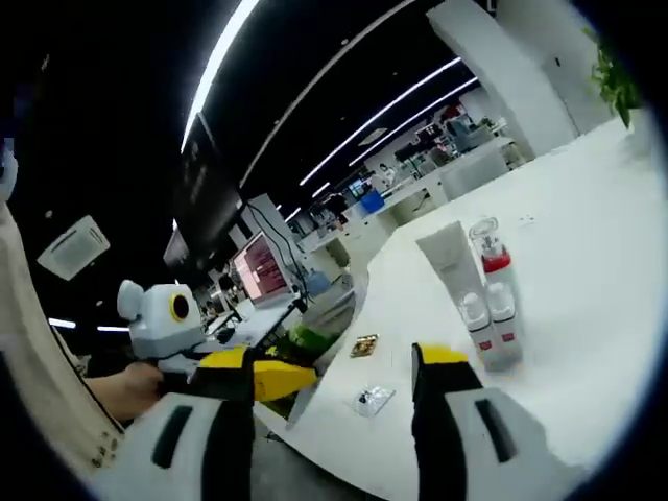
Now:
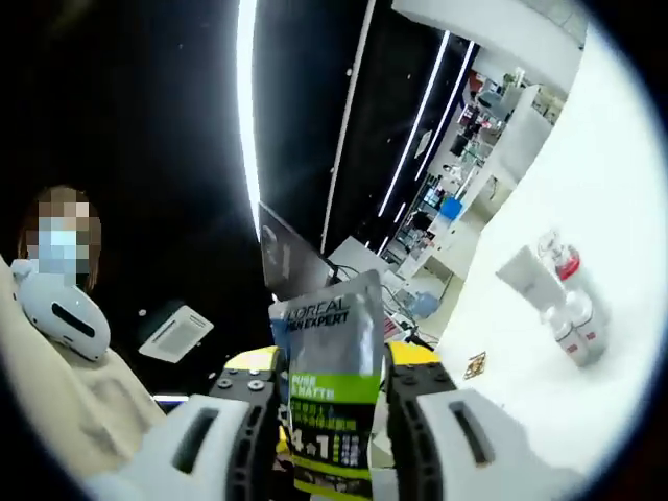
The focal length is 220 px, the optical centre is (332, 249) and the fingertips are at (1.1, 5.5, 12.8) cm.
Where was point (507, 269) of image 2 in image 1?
[431, 241]
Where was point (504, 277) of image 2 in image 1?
[425, 248]
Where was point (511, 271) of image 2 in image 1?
[435, 245]
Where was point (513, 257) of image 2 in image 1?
[441, 229]
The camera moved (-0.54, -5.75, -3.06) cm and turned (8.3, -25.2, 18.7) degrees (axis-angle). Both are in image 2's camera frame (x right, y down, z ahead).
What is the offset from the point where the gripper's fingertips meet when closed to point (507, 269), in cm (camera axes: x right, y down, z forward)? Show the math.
Match in image 1: (431, 241)
Lens distortion: too large to triangulate
Depth ~ 19.6 cm
Right of the camera ~ 20.6 cm
Down from the camera ~ 2.3 cm
Offset = (right, down, depth) - fingertips = (20.6, 2.3, 19.6) - (1.1, 5.5, 12.8) = (19.5, -3.2, 6.8) cm
Would closing now pinch that exact spot? no
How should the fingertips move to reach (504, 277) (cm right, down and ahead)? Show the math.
Match in image 1: (425, 248)
Lens distortion: too large to triangulate
Depth ~ 20.3 cm
Right of the camera ~ 20.8 cm
Down from the camera ~ 3.3 cm
Offset = (right, down, depth) - fingertips = (20.8, 3.3, 20.3) - (1.1, 5.5, 12.8) = (19.7, -2.2, 7.5) cm
Would closing now pinch that exact spot? no
